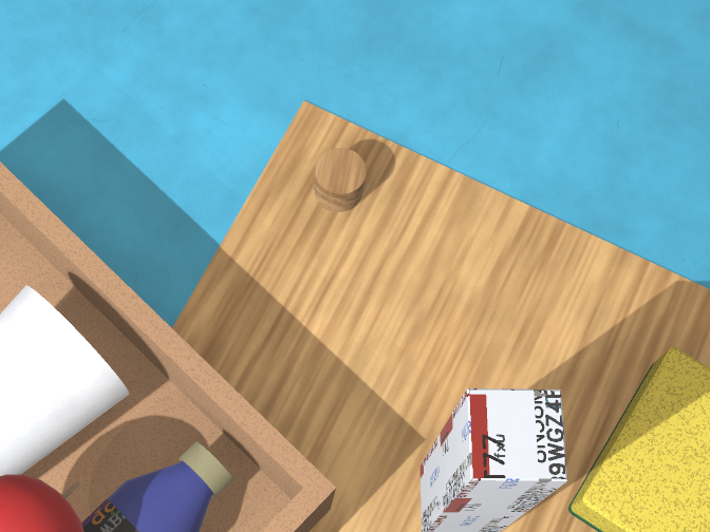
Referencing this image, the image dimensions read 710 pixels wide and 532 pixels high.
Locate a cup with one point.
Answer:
(8, 399)

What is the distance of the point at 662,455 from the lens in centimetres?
65.8

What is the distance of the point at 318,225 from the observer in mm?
734

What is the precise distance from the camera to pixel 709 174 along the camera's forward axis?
0.765 meters

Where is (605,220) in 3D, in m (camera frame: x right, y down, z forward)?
(0.161, -0.029, 0.749)

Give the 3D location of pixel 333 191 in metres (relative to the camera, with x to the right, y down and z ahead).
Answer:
(-0.013, -0.046, 0.712)

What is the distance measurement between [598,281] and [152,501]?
0.308 meters

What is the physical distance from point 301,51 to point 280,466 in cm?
30.3

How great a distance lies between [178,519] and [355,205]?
0.762 ft

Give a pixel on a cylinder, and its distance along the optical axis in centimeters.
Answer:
[339, 179], 71.5 centimeters

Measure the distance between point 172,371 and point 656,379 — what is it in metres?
0.277

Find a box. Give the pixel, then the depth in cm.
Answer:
[493, 460], 50.1 cm

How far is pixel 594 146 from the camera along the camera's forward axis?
2.517 ft

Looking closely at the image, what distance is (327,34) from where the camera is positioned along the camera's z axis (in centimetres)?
78.5

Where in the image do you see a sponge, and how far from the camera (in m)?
(675,452), 0.659 m

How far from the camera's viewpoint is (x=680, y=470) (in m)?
0.656

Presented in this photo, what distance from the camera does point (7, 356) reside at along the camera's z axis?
609 mm

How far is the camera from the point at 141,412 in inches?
26.88
